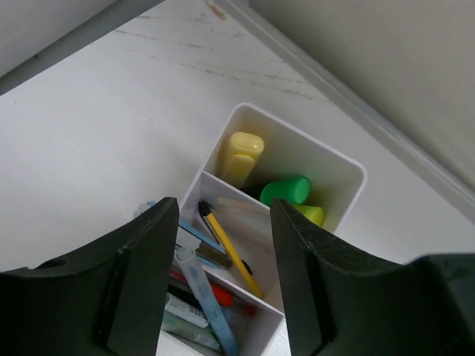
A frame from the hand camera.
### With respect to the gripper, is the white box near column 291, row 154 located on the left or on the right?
right

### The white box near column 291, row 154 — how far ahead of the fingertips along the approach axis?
6.6 centimetres

